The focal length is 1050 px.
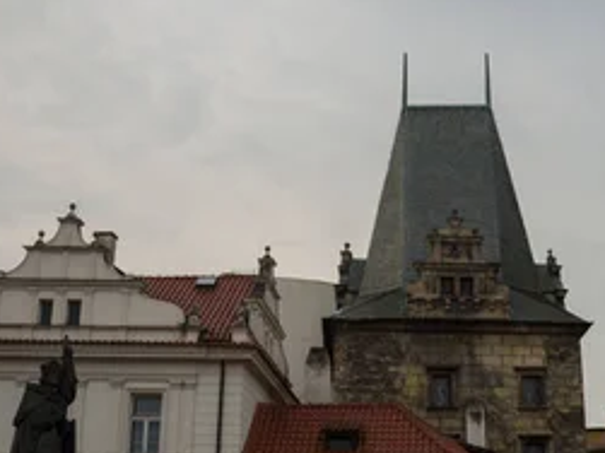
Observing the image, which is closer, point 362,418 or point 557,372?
point 362,418

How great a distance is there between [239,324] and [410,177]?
589 inches

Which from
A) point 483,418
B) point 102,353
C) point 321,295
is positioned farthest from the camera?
point 321,295

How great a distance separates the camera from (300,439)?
2406 centimetres

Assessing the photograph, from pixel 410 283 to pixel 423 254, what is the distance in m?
1.97

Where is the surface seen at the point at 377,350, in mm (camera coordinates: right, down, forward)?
(2310, 3854, 32373)

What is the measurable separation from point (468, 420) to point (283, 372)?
228 inches

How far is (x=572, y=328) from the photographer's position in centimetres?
3187

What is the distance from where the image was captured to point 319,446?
2368cm

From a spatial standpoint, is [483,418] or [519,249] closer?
[483,418]

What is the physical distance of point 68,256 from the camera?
25491 mm

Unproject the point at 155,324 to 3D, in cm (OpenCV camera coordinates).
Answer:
(-332, 226, 2458)

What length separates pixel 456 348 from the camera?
32.1m

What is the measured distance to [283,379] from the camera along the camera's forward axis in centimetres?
2799

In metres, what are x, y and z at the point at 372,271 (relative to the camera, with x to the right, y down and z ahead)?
(2.41, 1.54, 36.11)

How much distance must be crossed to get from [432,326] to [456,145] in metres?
9.13

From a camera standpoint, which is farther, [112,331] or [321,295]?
[321,295]

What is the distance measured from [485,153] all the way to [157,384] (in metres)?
18.6

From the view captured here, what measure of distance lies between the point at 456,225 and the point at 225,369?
1241cm

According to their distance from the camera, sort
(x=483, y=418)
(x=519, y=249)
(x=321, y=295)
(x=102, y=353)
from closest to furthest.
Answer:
1. (x=102, y=353)
2. (x=483, y=418)
3. (x=519, y=249)
4. (x=321, y=295)

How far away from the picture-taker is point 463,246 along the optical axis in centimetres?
3349

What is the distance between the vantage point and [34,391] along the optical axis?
38.6 feet

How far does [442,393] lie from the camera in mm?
31854
